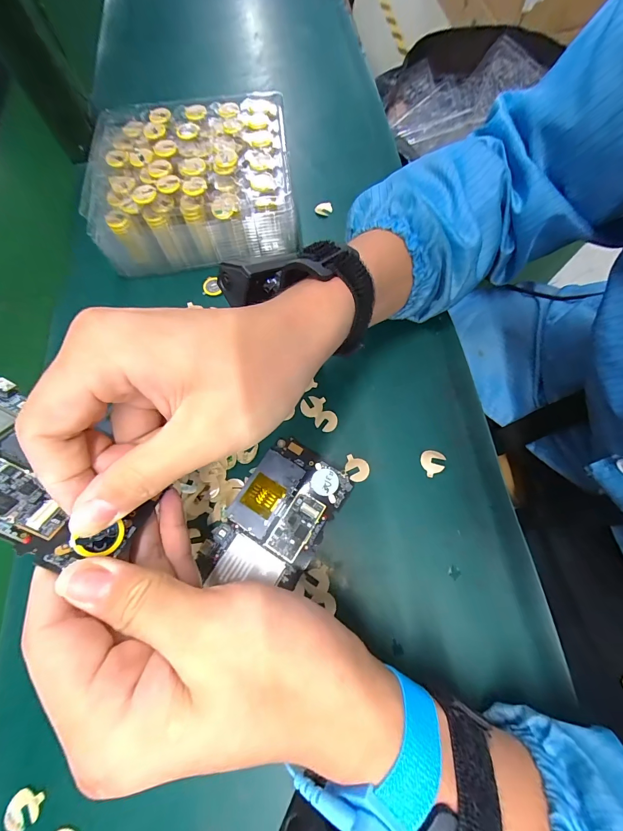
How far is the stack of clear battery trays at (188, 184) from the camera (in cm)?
30.9
